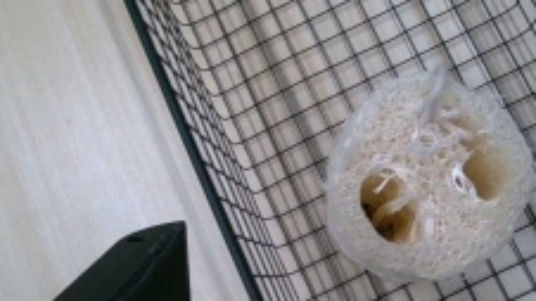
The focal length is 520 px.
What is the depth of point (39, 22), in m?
0.260
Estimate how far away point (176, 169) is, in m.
0.244
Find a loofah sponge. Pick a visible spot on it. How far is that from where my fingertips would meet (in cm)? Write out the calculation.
Where the fingertips would meet: at (367, 243), depth ≈ 11.2 cm
Loofah sponge: at (430, 164), depth ≈ 15.4 cm
Ahead = object depth - fingertip depth = 15.4 - 11.2 = 4.2 cm
Right of the fingertips ≈ 2.2 cm
Down from the fingertips ≈ -2.1 cm
Distance = sqrt(ahead^2 + right^2 + down^2) = sqrt(4.2^2 + 2.2^2 + (-2.1)^2) = 5.2 cm
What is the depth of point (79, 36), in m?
0.257
